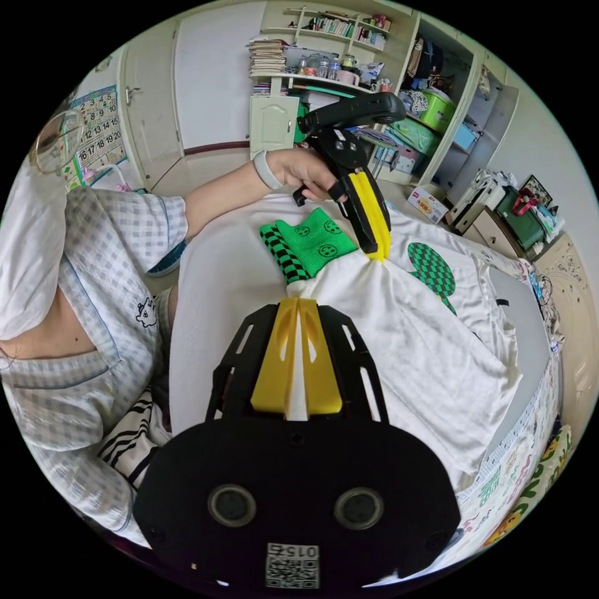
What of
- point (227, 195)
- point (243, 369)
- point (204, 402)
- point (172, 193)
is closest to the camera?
point (243, 369)

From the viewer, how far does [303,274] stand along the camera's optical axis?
245mm

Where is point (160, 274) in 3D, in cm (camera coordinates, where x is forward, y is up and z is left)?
(92.4, 18.1, 89.4)

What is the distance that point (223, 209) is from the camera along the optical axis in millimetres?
308

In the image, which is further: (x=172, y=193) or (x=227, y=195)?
(x=172, y=193)

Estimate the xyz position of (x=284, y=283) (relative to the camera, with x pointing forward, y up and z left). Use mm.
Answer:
(262, 28, 21)

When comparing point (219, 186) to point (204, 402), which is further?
point (219, 186)

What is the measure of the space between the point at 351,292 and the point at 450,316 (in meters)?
0.229

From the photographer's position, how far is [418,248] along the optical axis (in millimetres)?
371

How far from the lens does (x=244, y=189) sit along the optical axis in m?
0.286

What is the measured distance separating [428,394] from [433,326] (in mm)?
120

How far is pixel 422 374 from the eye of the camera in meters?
0.224

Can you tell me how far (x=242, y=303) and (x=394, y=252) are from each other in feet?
1.052

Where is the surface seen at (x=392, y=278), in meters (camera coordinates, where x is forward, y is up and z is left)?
(0.297, 0.044, -0.172)

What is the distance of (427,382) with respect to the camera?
0.218 meters

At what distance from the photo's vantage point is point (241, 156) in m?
1.827

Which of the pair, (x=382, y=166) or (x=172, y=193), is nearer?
(x=172, y=193)

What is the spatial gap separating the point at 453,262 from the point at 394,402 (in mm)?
439

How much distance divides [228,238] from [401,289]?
0.326 m

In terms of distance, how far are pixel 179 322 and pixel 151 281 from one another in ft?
3.577

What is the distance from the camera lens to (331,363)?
0.243 feet

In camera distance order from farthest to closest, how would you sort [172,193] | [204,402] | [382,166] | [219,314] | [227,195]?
1. [382,166]
2. [172,193]
3. [227,195]
4. [219,314]
5. [204,402]

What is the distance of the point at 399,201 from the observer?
1.739m
